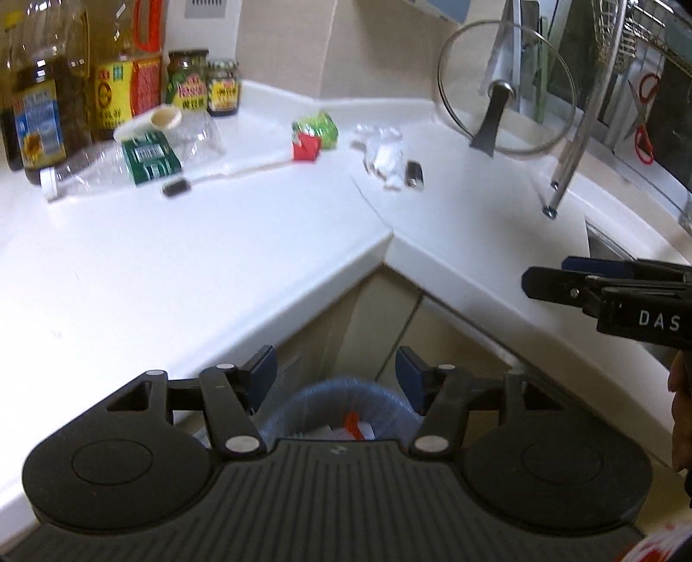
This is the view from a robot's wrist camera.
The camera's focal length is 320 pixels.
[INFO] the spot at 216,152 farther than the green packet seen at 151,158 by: 70 millimetres
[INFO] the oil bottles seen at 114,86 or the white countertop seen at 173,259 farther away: The oil bottles
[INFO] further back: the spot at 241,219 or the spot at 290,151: The spot at 290,151
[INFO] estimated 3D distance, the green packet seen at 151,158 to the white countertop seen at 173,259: 158 millimetres
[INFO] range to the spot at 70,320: 161 millimetres
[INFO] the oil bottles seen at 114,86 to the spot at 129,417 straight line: 468 millimetres
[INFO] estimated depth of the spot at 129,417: 62 millimetres
